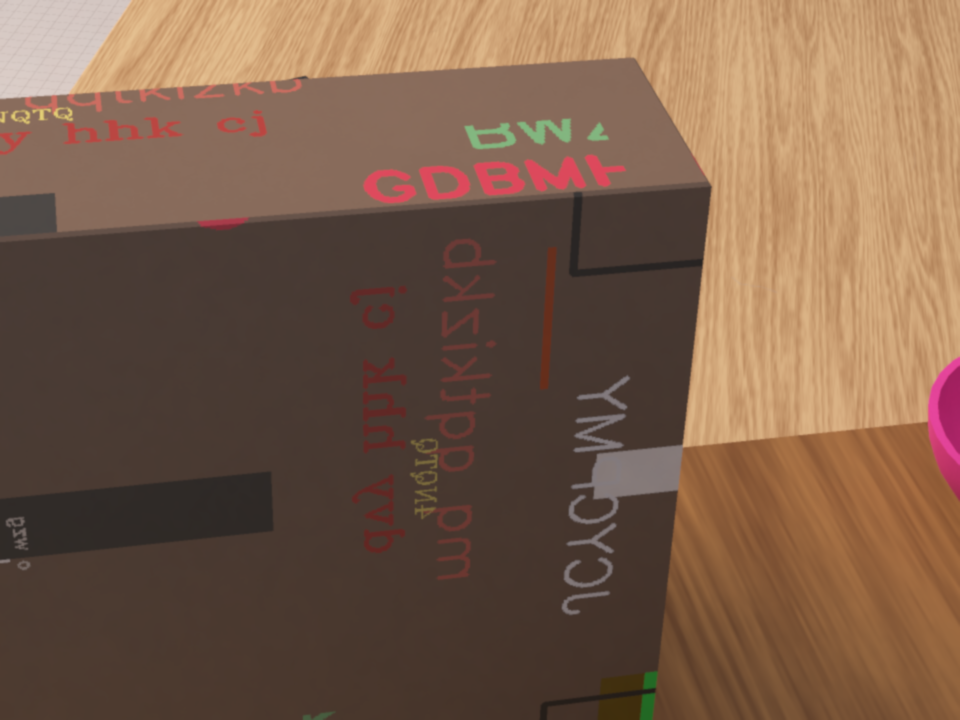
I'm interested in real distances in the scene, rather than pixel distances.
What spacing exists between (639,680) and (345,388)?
0.402 ft

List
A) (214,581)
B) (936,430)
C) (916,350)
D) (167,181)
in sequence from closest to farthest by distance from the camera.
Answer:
(167,181), (214,581), (936,430), (916,350)

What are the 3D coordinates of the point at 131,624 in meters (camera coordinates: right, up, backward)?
(-0.079, -0.060, -0.445)

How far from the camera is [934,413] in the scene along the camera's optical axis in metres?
0.63

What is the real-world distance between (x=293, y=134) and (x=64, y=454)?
84 millimetres

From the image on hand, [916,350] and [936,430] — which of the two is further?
[916,350]

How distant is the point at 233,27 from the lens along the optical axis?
3.061 feet

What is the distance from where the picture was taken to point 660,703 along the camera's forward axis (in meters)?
0.57

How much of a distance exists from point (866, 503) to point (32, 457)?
32.5cm

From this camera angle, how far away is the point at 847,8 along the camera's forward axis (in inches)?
38.25

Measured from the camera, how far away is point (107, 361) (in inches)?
15.90

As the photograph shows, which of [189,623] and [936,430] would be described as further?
[936,430]

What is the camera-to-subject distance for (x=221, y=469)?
16.75 inches

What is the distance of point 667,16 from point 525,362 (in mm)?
564

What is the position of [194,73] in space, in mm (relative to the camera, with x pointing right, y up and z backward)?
(-130, 131, -892)

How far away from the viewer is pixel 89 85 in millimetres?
879

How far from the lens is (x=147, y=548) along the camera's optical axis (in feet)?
1.42

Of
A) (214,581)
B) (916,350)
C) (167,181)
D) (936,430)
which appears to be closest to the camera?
(167,181)

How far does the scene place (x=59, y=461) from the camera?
416mm

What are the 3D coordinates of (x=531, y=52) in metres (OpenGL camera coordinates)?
(0.024, 0.145, -0.920)

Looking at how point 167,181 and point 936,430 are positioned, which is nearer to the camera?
point 167,181

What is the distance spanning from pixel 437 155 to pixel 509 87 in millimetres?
36

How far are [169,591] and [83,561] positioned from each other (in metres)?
0.02
